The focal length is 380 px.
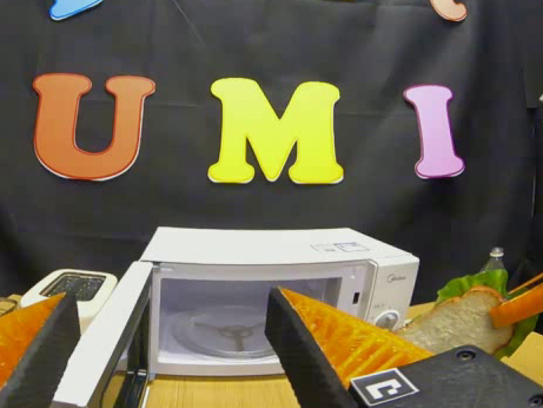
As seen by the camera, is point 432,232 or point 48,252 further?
point 432,232

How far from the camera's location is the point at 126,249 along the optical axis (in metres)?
0.838

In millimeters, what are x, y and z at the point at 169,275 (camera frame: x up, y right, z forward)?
(-106, -125, 461)

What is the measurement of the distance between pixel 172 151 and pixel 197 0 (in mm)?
474

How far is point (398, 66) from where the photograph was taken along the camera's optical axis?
0.970 meters

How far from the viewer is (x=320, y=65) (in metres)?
0.937

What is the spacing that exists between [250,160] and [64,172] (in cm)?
45.2

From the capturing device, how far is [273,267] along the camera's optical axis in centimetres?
49.1

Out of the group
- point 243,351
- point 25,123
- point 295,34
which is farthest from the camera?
point 295,34

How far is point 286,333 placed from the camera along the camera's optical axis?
135 mm

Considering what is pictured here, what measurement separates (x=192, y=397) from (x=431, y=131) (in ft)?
3.029

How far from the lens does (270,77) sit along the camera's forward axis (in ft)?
3.007

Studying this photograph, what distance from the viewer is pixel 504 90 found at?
1.031 metres

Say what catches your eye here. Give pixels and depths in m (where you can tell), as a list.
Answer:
- sandwich [457, 317]
- microwave oven [282, 274]: 0.495 m

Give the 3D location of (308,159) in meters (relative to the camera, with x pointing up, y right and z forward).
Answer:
(0.122, 0.093, 0.935)

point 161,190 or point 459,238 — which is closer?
point 161,190

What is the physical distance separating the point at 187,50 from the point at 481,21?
1.018 metres

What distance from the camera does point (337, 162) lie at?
3.108 feet
